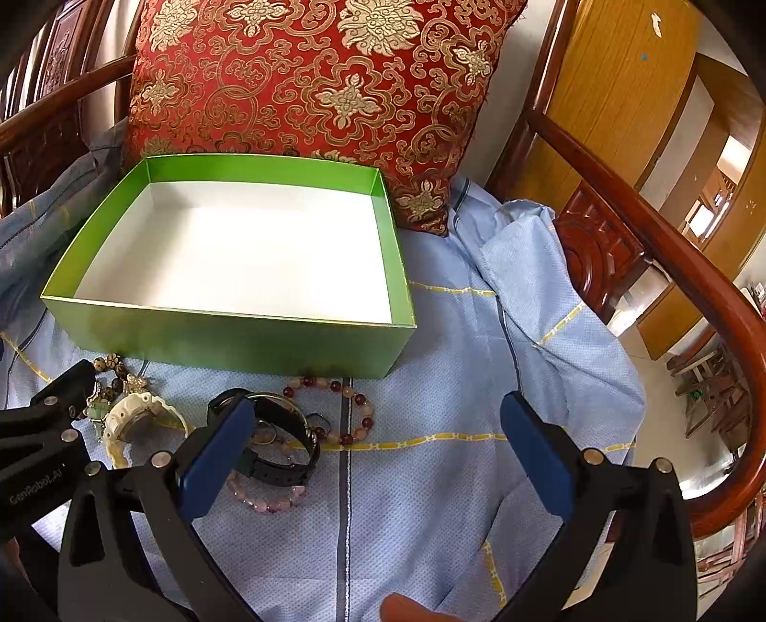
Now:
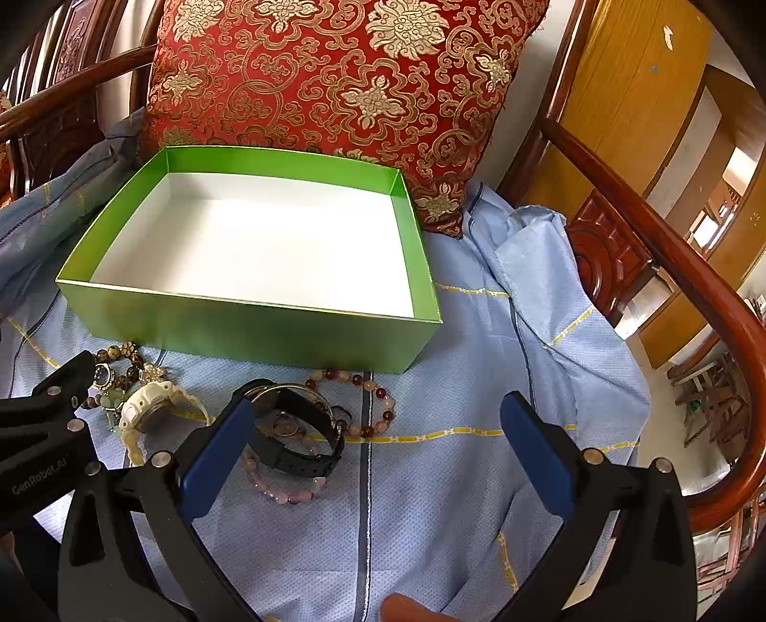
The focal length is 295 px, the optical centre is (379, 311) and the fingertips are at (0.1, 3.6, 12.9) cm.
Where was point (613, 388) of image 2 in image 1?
[606, 387]
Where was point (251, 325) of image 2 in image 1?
[229, 335]
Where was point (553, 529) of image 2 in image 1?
[552, 531]
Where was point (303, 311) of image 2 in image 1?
[281, 321]
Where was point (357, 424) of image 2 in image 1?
[335, 432]
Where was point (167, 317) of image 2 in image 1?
[149, 330]
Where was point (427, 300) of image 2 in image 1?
[403, 305]
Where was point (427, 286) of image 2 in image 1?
[403, 290]
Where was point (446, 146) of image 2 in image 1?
[426, 142]
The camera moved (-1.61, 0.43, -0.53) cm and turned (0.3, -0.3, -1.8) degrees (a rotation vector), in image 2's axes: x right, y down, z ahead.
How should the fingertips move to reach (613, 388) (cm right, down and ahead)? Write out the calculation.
Same point in image 1: (606, 387)
Lens distortion: too large to triangulate
Depth by eye ~ 21.2 cm
Right of the camera ~ 22.8 cm
Down from the camera ~ 7.4 cm
Offset = (right, down, depth) - fingertips = (22.8, 7.4, 21.2) - (0.1, 3.6, 12.9) = (22.7, 3.8, 8.3) cm
Would the fingertips close on that exact spot? no
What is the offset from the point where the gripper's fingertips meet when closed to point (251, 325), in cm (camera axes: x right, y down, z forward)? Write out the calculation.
Same point in image 1: (229, 335)
Lens distortion: too large to triangulate
Depth by eye ~ 16.2 cm
Right of the camera ~ -7.5 cm
Down from the camera ~ 0.8 cm
Offset = (right, down, depth) - fingertips = (-7.5, 0.8, 16.2) - (0.1, 3.6, 12.9) = (-7.6, -2.8, 3.3) cm
Would the fingertips close on that exact spot? no
